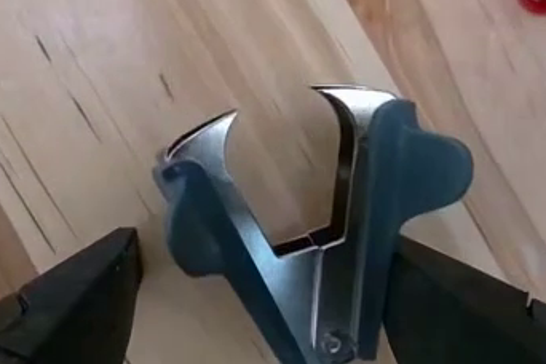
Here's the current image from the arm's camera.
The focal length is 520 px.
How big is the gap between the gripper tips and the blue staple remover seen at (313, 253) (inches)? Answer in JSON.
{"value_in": 0.7}

